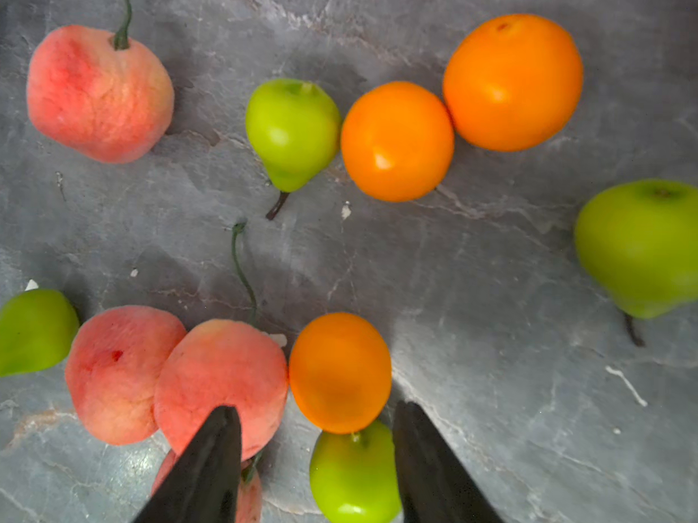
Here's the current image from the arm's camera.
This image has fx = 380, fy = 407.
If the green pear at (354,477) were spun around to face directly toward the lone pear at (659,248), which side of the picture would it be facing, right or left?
right
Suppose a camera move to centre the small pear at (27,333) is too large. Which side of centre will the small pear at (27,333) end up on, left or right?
right
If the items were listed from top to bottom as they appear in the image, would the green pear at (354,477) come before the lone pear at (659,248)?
no
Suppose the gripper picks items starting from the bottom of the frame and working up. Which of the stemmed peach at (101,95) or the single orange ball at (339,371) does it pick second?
the stemmed peach
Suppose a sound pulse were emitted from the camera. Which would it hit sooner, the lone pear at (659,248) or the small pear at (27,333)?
the lone pear
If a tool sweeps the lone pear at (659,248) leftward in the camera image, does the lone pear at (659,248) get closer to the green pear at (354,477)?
yes
